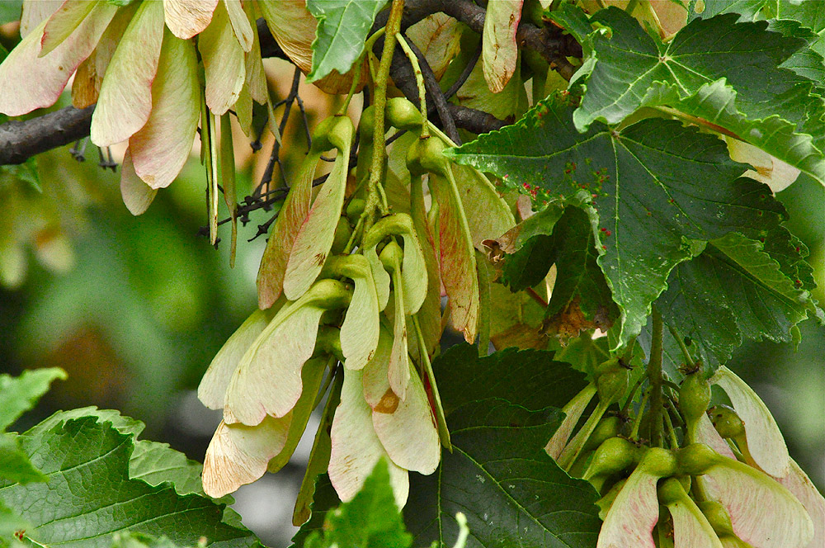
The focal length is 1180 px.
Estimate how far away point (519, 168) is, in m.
0.210
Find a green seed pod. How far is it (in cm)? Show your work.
Pixel: (611, 457)
Edge pixels: (582, 476), (634, 444)
Apparent size = √((634 − 582)² + (476 − 444)²) = 61 px
Actual size ≈ 1.2 cm
Distance from the camera = focal length × actual size / apparent size = 1180 × 1.2 / 61 = 23.2 cm
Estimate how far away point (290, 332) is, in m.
0.212
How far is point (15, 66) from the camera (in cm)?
23.0
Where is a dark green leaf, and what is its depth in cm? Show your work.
Pixel: (629, 191)
Edge pixels: (454, 148), (758, 235)
Apparent size = √((758 − 454)² + (235 − 148)²) = 316 px
Actual size ≈ 5.8 cm
Distance from the camera = focal length × actual size / apparent size = 1180 × 5.8 / 316 = 21.7 cm
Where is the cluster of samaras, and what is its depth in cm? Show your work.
Pixel: (347, 319)
Edge pixels: (222, 494), (420, 118)
Apparent size = √((420 − 222)² + (494 − 118)²) = 425 px
Actual size ≈ 7.7 cm
Distance from the camera = focal length × actual size / apparent size = 1180 × 7.7 / 425 = 21.4 cm
